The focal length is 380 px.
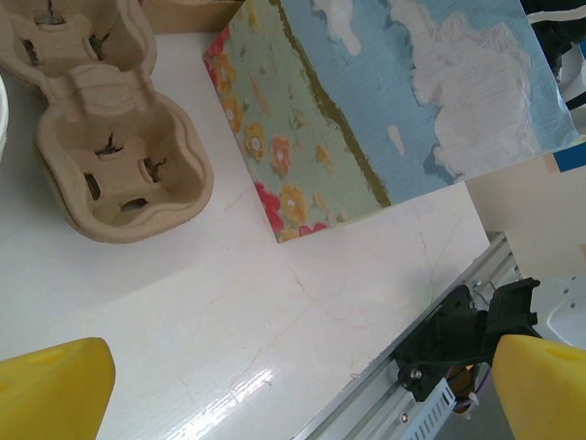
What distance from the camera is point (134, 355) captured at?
11.18 inches

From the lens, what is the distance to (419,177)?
0.251 m

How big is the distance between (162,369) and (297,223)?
16.6cm

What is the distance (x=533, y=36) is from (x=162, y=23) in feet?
1.004

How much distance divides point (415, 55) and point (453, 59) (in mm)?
24

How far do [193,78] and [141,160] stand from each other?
119mm

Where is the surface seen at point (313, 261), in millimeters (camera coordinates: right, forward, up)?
(22, 413, -44)

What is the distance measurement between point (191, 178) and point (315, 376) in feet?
0.751

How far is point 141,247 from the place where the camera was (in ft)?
1.004

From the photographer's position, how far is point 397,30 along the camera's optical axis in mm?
228

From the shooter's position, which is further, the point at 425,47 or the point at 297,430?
the point at 297,430

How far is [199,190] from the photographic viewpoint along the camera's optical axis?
28.7cm

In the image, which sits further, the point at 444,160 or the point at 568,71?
the point at 568,71

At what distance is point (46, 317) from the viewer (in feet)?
0.842

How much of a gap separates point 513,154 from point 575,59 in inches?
4.29

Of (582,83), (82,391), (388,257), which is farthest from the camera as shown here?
(388,257)

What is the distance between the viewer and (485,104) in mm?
206

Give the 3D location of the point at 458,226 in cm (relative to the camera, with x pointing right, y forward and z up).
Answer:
(27.3, 62.2, -1.0)

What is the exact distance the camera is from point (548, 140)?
0.193 m

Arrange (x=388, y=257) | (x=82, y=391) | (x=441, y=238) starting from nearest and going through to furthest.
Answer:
(x=82, y=391)
(x=388, y=257)
(x=441, y=238)

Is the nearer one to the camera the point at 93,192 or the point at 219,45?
the point at 93,192

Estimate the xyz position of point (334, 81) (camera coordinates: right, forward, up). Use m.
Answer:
(0.030, 0.273, 0.100)

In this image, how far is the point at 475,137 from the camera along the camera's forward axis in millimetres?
217
